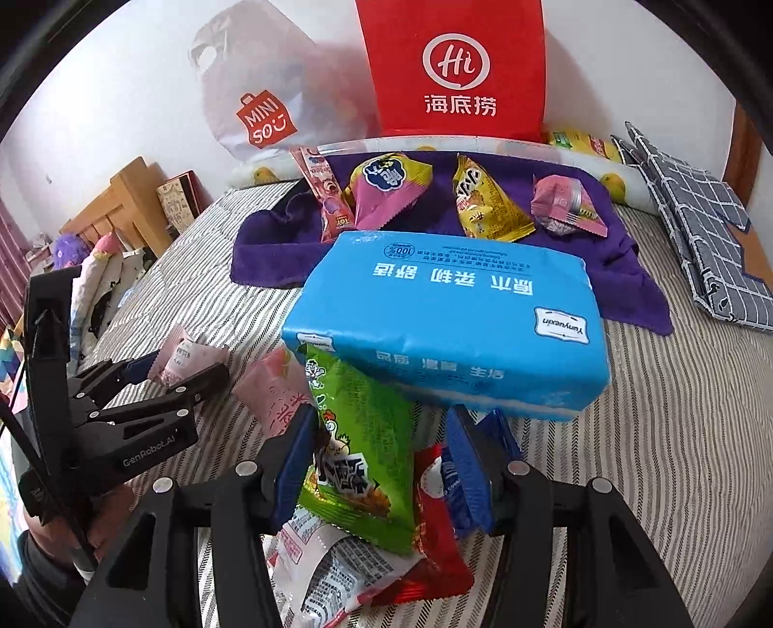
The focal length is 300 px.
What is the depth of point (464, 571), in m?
0.087
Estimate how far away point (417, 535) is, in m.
0.093
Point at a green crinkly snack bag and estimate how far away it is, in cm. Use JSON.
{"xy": [359, 449], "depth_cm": 9.8}
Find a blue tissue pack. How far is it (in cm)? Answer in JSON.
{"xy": [449, 318], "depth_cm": 12.5}
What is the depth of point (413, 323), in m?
0.126
